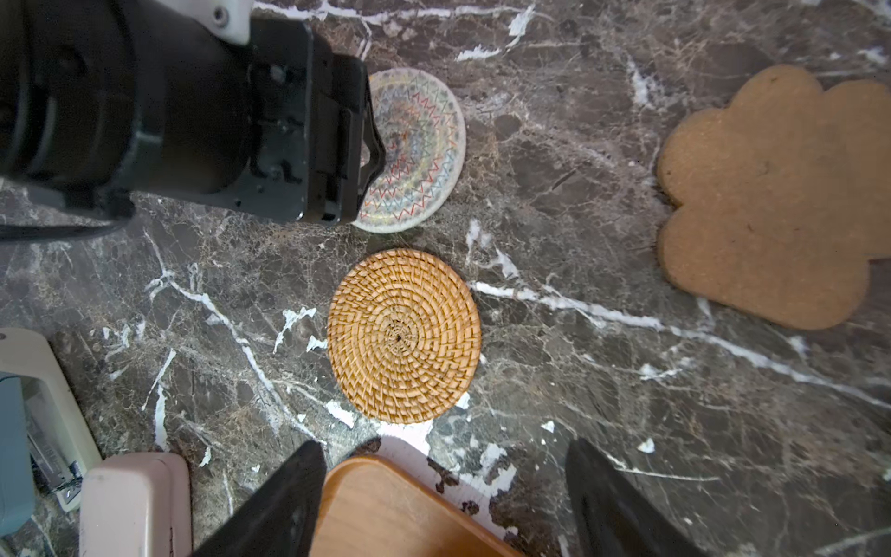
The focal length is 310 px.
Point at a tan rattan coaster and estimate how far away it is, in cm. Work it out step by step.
Pixel: (403, 336)
Edges: (327, 330), (481, 343)
Apparent span = sqrt((481 - 327)^2 + (343 - 330)^2) = 155 px
Physical span ≈ 10.6 cm
Distance = focal length * physical span / apparent span = 310 * 10.6 / 155 = 21.2 cm
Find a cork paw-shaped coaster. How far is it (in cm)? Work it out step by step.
Pixel: (781, 192)
Edges: (773, 66), (773, 322)
Apparent span = 322 - 66 = 256 px
Physical span ≈ 12.6 cm
Distance = focal length * physical span / apparent span = 310 * 12.6 / 256 = 15.3 cm
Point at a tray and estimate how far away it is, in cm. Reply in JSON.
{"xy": [385, 511], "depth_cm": 20.2}
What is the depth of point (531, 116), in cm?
19.8
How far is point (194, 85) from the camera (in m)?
0.094
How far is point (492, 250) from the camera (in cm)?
19.8
